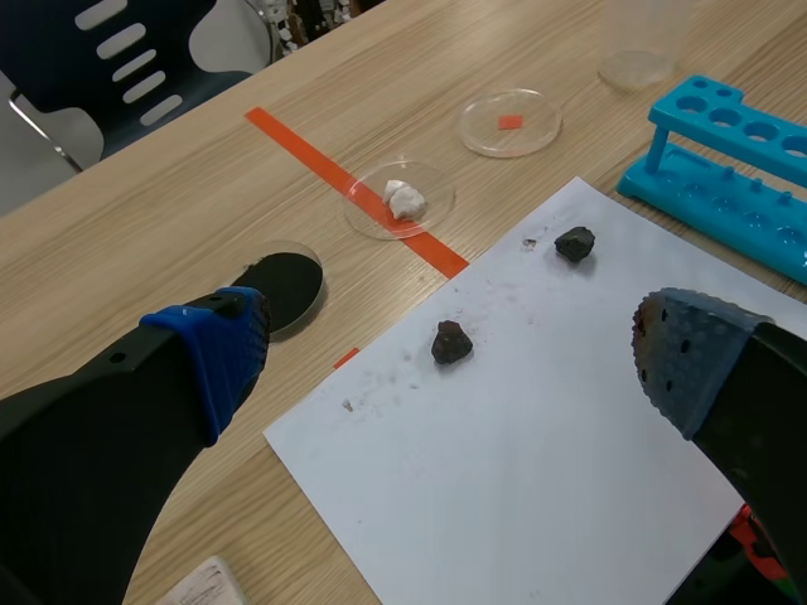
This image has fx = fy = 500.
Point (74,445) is 22.6 centimetres above the table.
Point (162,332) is 21.7 centimetres above the table.
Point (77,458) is 22.4 centimetres above the table.
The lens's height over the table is 28.3 centimetres.
